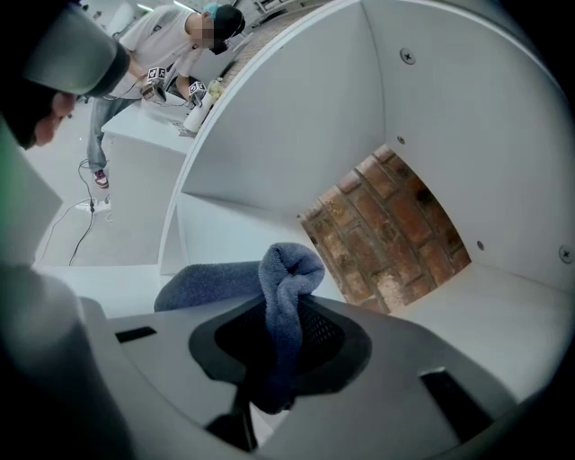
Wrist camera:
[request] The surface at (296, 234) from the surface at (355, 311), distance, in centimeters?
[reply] Looks like 18.2 cm.
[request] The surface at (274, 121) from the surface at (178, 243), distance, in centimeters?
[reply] Looks like 21.0 cm.
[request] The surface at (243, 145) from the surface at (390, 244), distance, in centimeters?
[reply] Looks like 31.7 cm.
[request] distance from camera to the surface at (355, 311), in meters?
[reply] The surface at (355, 311) sits about 0.066 m away.
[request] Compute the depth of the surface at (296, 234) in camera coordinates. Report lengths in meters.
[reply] About 0.244 m.
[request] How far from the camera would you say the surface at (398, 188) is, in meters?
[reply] Around 0.240 m.
